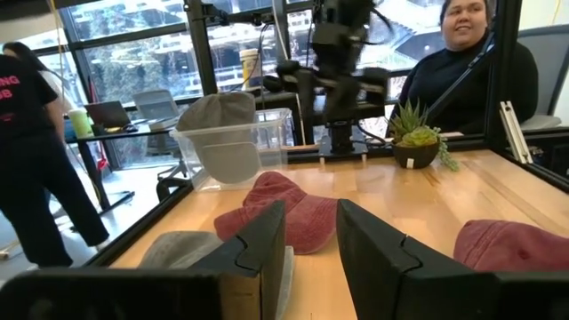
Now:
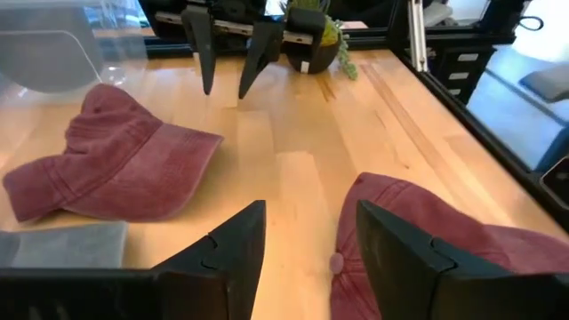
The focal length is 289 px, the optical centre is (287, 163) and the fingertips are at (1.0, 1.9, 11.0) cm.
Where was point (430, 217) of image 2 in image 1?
[536, 243]
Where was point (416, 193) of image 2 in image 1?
[520, 226]
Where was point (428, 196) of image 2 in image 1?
[531, 228]
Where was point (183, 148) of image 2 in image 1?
[325, 205]
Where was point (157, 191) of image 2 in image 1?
[308, 231]
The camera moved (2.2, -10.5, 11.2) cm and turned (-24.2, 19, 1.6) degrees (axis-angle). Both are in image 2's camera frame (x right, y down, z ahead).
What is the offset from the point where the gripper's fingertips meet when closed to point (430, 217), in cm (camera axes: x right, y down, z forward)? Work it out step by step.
Same point in image 1: (536, 243)
Lens distortion: small
With the camera's turn undone = (536, 243) rotated by (24.2, -19, -1.6) degrees = (399, 110)
Shift in y = 110 - 217 = -107 px
Pixels from centre = 110 - 163 = -53 px
Depth = (focal length × move down - pixels from centre × move ahead) / shift = (289 × (-10.5) - (-53) × 11.2) / (-107) = (-3034.5 - (-593.6)) / (-107) = -2440.9 / (-107) = 22.8 cm
Right of the camera = (x - centre x) × depth / focal length = (430 - 287) × 22.8 / 289 = 11.3 cm
Down from the camera = (y - centre y) × depth / focal length = (217 - 163) × 22.8 / 289 = 4.3 cm
From the fingertips = (right, down, depth) - fingertips = (11.3, 4.3, 22.8) - (1.0, 1.9, 11.0) = (10.3, 2.4, 11.8) cm
Between the fingers? no
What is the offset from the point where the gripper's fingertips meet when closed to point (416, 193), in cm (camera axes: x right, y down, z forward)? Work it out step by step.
Same point in image 1: (520, 226)
Lens distortion: small
With the camera's turn undone = (520, 226) rotated by (24.2, -19, -1.6) degrees = (391, 97)
Shift in y = 97 - 193 = -96 px
Pixels from centre = 97 - 163 = -66 px
Depth = (focal length × move down - pixels from centre × move ahead) / shift = (289 × (-10.5) - (-66) × 11.2) / (-96) = (-3034.5 - (-739.2)) / (-96) = -2295.3 / (-96) = 23.9 cm
Right of the camera = (x - centre x) × depth / focal length = (416 - 287) × 23.9 / 289 = 10.7 cm
Down from the camera = (y - centre y) × depth / focal length = (193 - 163) × 23.9 / 289 = 2.5 cm
From the fingertips = (right, down, depth) - fingertips = (10.7, 2.5, 23.9) - (1.0, 1.9, 11.0) = (9.7, 0.6, 12.9) cm
Between the fingers? no
